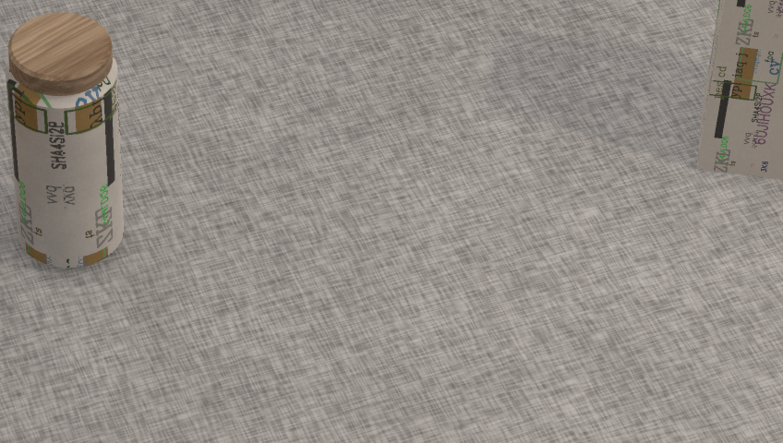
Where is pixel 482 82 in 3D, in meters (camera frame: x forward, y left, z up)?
(1.730, -0.058, 0.088)

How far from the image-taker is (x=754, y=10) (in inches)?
62.51

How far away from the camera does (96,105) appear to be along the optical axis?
4.962 feet

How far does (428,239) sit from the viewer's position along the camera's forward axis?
162.9 cm

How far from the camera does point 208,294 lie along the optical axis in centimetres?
158.9

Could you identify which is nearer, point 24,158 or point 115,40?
point 24,158

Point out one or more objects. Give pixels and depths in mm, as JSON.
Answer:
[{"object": "jar", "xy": [65, 139], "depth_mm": 1520}]

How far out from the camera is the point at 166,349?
5.110ft

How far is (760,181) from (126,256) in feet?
1.28

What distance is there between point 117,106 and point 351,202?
17.8 cm

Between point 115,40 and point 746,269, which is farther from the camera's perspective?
point 115,40

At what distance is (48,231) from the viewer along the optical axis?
5.158 ft

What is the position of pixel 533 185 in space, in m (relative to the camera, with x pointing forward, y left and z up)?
(1.665, -0.086, 0.022)

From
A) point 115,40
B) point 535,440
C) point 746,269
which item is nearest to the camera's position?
point 535,440

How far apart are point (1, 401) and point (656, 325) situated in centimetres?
37.9

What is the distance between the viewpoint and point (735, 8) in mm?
1589

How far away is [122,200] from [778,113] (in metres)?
0.40

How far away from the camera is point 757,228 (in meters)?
1.65
